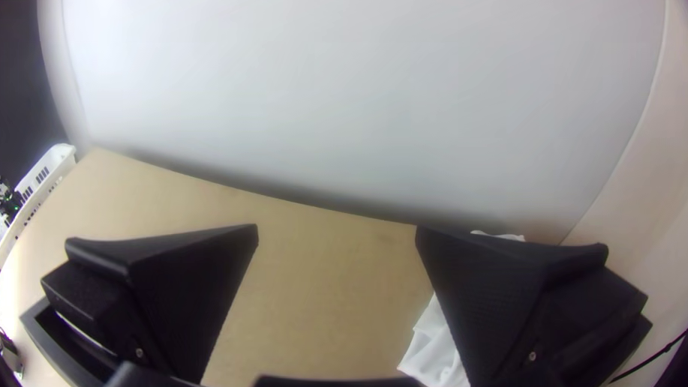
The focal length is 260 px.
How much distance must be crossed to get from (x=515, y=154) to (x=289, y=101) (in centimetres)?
46.0

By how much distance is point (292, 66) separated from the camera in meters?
0.40

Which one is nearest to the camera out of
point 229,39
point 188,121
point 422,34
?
point 422,34

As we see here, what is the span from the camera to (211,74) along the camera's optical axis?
434 millimetres

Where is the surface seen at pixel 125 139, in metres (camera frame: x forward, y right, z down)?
(0.622, -0.737, -0.159)

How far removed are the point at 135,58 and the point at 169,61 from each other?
0.501ft

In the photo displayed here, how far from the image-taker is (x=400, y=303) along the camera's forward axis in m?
0.35

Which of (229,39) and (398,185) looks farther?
(398,185)

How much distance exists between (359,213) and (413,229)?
19.3cm

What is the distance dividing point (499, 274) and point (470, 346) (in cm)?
3.1

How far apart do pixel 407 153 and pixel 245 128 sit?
340 millimetres

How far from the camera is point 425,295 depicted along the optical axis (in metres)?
0.36

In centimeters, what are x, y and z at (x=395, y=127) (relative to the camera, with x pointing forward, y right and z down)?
(45.1, 9.3, -11.8)

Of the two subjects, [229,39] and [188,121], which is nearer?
[229,39]

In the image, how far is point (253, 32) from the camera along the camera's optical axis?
1.200 feet

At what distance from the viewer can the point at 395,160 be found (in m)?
0.50

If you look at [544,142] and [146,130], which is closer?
[544,142]

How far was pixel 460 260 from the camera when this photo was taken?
77 mm

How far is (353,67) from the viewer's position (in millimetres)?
386

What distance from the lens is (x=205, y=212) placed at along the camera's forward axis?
0.43 metres

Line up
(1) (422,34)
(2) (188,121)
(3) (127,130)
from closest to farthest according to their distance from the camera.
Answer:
1. (1) (422,34)
2. (2) (188,121)
3. (3) (127,130)

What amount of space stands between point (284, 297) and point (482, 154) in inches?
17.05

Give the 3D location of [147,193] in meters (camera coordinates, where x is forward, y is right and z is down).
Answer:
(0.436, -0.420, 0.013)
